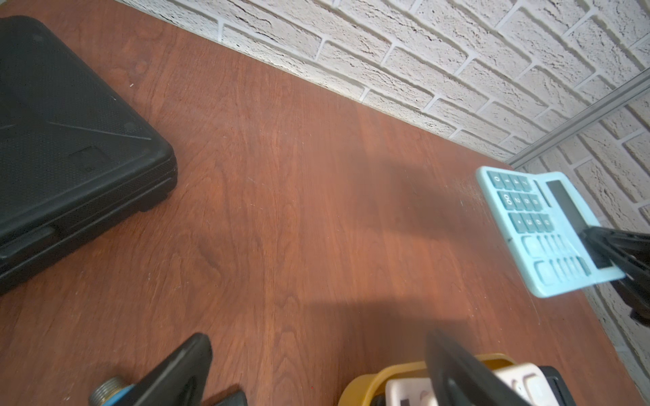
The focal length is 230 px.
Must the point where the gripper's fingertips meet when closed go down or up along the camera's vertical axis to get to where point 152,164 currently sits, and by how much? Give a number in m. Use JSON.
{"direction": "up", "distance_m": 0.087}

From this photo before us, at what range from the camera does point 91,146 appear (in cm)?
18.3

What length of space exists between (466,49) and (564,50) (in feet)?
0.70

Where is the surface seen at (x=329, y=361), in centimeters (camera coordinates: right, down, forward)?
(1.0, 15.1, 24.3)

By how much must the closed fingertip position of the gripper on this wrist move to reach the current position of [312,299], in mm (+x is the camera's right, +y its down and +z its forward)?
(-9, 48, 170)

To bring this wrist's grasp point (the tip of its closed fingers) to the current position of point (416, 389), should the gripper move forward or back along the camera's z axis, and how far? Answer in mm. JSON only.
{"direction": "forward", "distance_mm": 79}

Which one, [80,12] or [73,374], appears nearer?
[73,374]

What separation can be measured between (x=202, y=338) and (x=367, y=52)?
1.801ft

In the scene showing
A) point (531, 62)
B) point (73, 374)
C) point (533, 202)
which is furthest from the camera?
point (531, 62)

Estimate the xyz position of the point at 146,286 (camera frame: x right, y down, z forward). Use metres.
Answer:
(-0.158, 0.065, 0.207)

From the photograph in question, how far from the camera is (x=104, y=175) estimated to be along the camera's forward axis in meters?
0.18

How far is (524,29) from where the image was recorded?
448 mm

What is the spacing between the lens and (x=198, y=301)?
0.22m

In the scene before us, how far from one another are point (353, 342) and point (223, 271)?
16.4 cm

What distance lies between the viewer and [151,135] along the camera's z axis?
0.21 metres

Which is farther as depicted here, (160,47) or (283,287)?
(160,47)

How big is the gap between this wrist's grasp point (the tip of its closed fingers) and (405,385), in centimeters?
12.4

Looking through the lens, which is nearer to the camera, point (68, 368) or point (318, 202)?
point (68, 368)

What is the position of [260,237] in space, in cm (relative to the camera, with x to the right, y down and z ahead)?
(-7.1, 3.1, 27.4)

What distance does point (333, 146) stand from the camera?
0.40 m

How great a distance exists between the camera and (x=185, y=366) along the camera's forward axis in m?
0.07

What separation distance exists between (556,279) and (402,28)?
47.3 cm

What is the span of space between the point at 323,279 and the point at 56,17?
46.6 centimetres

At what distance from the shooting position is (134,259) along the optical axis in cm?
21.1

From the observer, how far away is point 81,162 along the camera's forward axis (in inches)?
6.88

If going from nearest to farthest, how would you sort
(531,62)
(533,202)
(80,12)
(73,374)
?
(73,374) < (533,202) < (80,12) < (531,62)
